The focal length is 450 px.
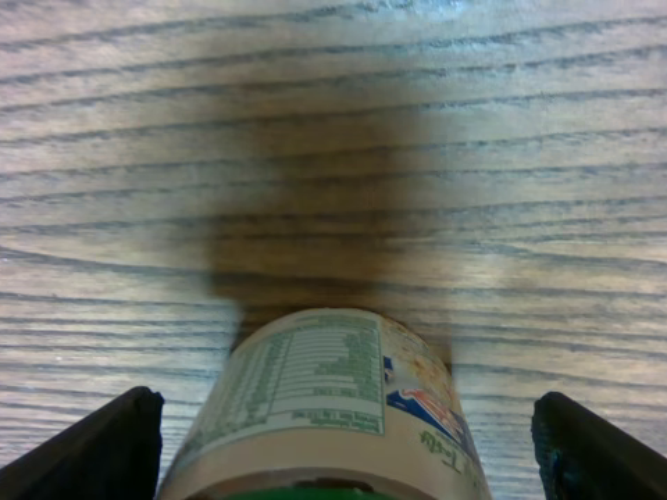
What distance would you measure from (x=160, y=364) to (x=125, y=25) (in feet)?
0.285

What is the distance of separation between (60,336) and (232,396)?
0.233 feet

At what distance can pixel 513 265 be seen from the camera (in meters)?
0.115

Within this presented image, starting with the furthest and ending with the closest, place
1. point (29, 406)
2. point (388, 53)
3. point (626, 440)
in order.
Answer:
point (29, 406), point (388, 53), point (626, 440)

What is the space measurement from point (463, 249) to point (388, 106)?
4.0 centimetres

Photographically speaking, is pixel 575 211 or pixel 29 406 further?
pixel 29 406

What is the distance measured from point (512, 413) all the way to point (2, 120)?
0.154 metres

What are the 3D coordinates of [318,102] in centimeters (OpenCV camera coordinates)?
(-0.3, -3.5, 10.6)

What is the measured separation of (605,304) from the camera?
0.116 m

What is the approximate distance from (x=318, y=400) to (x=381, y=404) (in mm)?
11

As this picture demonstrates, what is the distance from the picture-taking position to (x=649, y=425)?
0.127 metres

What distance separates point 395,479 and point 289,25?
93mm

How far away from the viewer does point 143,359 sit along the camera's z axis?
5.09 inches

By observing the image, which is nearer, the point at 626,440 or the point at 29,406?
the point at 626,440

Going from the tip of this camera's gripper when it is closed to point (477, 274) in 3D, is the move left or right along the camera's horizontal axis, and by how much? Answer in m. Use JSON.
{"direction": "right", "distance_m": 0.033}

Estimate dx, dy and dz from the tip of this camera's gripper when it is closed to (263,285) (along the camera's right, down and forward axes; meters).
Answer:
(-0.024, -0.025, 0.026)

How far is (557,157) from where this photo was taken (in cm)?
10.6

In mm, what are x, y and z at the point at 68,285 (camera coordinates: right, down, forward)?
(-70, 9, 124)

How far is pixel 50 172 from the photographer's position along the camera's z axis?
115mm

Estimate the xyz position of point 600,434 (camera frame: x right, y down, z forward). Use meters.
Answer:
(0.044, 0.030, 0.071)

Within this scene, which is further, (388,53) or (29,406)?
(29,406)

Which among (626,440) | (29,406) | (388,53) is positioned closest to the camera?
(626,440)

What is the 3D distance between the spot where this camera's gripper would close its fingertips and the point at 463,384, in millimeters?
45

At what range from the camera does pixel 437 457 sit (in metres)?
0.073

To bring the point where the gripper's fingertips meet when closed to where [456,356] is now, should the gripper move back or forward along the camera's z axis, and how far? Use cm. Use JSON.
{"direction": "forward", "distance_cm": 2.9}

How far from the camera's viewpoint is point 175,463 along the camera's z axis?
81mm

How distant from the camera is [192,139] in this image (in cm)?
11.0
